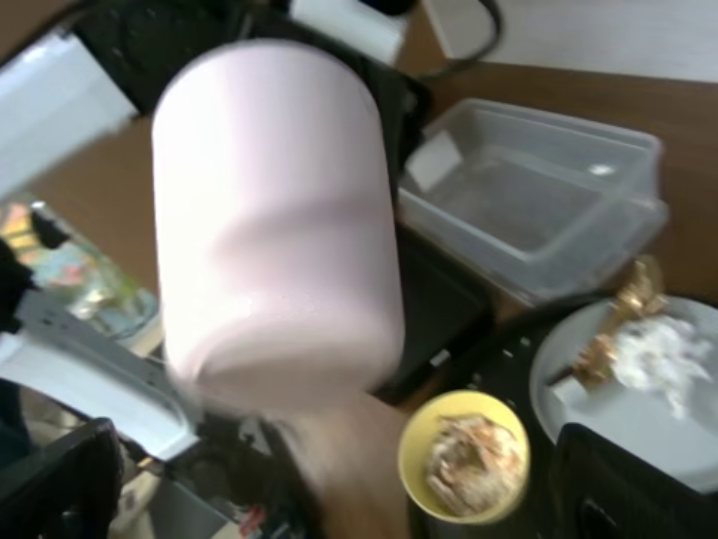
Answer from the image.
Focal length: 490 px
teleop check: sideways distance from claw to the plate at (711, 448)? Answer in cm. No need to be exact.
right 30
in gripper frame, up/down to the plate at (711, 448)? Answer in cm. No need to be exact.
down 22
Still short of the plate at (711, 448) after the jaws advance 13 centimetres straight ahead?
Yes.
